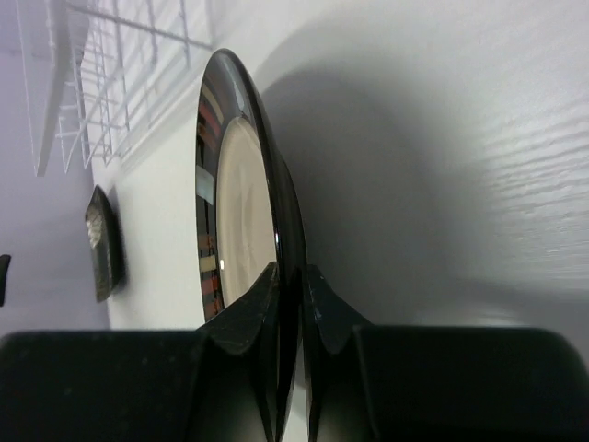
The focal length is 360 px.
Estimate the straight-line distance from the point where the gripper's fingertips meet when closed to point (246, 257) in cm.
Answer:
10.1

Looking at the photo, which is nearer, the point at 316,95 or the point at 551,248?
the point at 551,248

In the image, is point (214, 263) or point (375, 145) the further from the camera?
point (214, 263)

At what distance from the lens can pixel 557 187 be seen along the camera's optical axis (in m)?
0.115

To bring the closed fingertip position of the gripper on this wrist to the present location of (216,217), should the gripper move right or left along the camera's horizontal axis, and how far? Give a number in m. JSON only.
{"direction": "left", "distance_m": 0.056}

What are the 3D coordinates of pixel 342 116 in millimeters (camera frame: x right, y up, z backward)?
(27, 54, -189)

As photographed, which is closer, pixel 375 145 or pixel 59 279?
pixel 375 145

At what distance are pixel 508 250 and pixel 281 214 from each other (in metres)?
0.082

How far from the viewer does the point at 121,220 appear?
61.8cm

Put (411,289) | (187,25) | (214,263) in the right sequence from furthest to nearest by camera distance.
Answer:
(187,25) → (214,263) → (411,289)

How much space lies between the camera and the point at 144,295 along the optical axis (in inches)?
21.02

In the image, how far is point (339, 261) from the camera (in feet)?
0.648

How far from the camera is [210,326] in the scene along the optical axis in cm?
8.3

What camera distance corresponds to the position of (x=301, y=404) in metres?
0.233

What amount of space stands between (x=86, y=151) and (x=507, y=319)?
2.989 feet

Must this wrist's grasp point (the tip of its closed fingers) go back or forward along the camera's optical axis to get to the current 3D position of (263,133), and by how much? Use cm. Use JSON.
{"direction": "back", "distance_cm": 1.9}

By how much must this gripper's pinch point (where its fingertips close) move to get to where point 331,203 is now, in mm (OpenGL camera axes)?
(22, 30, -51)

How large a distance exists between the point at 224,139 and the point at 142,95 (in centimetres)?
30.2

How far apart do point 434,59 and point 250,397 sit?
0.143m

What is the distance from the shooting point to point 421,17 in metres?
0.149

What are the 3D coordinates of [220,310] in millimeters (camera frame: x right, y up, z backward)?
(-56, -71, -284)

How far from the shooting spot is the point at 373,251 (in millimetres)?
179

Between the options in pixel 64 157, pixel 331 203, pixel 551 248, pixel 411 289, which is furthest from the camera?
pixel 64 157

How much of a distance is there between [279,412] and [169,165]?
0.339 metres

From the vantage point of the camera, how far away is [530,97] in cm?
11.9

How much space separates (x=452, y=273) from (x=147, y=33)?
45.0 centimetres

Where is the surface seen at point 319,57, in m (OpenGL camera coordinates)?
(0.016, 0.090, -0.200)
